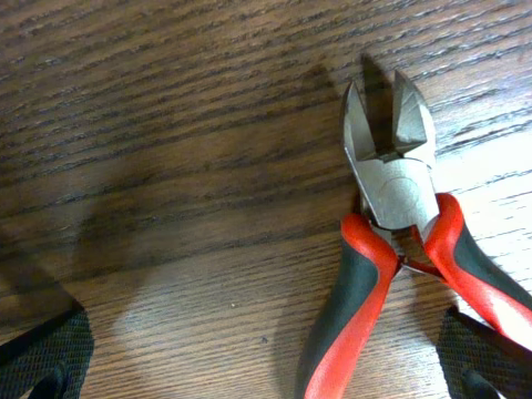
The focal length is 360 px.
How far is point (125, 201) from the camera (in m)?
0.082
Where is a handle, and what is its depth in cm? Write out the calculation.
Position in the image: (500, 299)
Opposite edges: (473, 309), (511, 278)
Apparent size = sqrt((511 - 473)^2 + (309 - 278)^2) = 49 px
Real size: about 1.1 cm
Depth = focal length * real size / apparent size = 360 * 1.1 / 49 = 8.1 cm
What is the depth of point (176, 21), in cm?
6.6
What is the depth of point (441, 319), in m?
0.096
